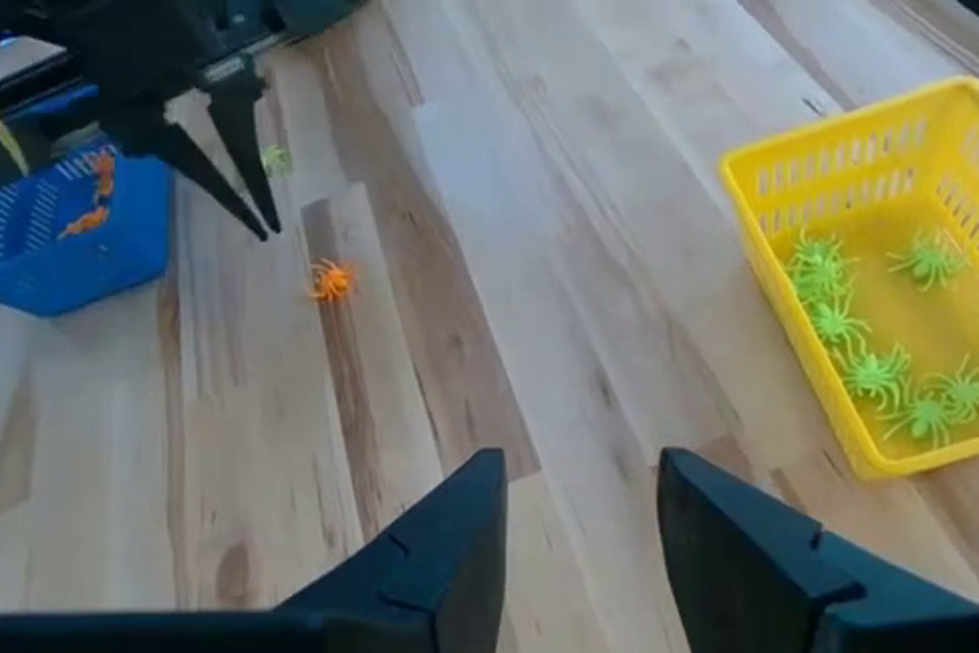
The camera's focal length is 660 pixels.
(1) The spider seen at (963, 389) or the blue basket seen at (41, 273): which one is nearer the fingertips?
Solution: The spider.
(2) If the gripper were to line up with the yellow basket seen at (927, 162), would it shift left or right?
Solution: Right.
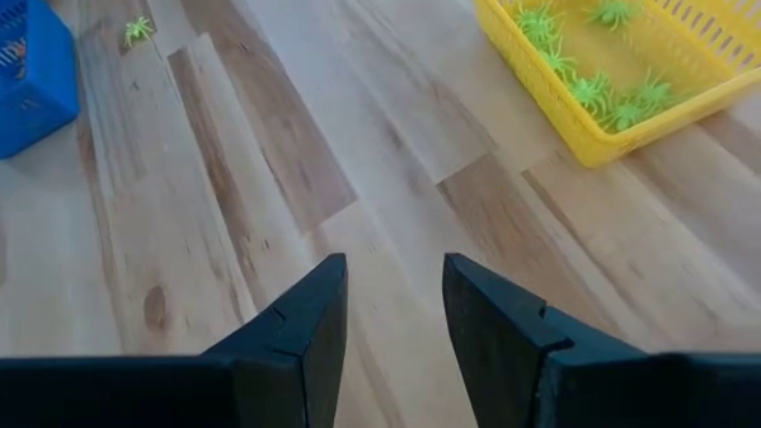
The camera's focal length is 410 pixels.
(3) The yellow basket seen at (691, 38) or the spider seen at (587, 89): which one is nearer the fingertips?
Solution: The spider.
